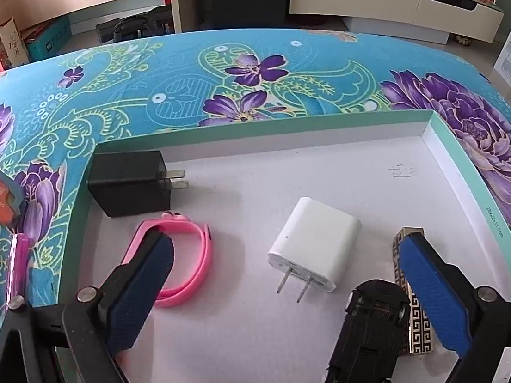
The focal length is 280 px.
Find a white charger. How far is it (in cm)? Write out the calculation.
Position in the image: (312, 245)
Endpoints: (277, 236), (344, 268)
Apparent size = sqrt((344 - 277)^2 + (268 - 236)^2) = 74 px
Real size ≈ 4.1 cm
Distance = focal length * real size / apparent size = 280 * 4.1 / 74 = 15.5 cm
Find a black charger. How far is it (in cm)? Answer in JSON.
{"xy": [125, 183], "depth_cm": 15.7}
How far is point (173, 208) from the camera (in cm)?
18.9
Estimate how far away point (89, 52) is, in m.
0.320
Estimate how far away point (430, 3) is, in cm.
115.1
